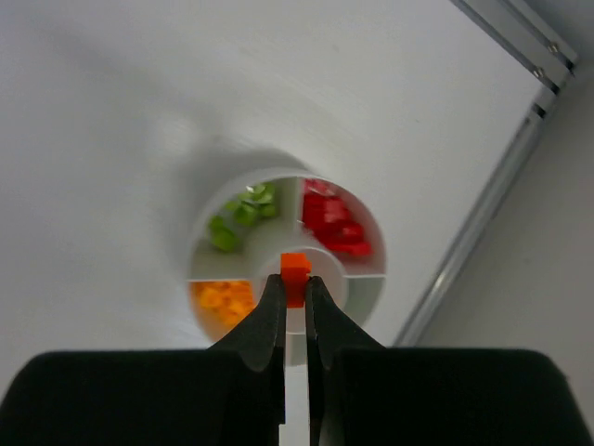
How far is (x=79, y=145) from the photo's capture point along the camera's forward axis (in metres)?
0.287

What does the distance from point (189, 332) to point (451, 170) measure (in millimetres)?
310

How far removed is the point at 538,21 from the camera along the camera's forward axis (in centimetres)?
36.4

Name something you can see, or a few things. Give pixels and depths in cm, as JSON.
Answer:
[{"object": "round white dish", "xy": [197, 247], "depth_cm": 29.7}, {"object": "orange brick", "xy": [295, 268], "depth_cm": 13.6}, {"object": "aluminium rail", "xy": [506, 177], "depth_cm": 40.4}]

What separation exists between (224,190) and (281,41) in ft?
0.442

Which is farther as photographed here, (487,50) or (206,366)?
(487,50)

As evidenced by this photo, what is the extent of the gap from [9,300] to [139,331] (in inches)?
4.18

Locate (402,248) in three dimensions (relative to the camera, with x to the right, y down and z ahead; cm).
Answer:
(10.5, 2.2, 38.9)

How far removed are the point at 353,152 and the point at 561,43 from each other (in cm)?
25.7

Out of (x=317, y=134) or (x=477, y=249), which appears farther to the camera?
(x=477, y=249)

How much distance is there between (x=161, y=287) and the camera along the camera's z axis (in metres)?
0.333

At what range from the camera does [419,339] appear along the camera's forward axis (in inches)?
17.01

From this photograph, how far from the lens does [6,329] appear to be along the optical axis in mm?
308

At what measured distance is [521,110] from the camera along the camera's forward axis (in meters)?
0.383

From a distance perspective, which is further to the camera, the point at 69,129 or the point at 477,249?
the point at 477,249

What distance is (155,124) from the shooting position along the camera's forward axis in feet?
0.974

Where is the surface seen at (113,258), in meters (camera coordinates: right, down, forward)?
(-0.165, 0.027, 0.315)

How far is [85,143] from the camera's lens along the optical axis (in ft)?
0.944
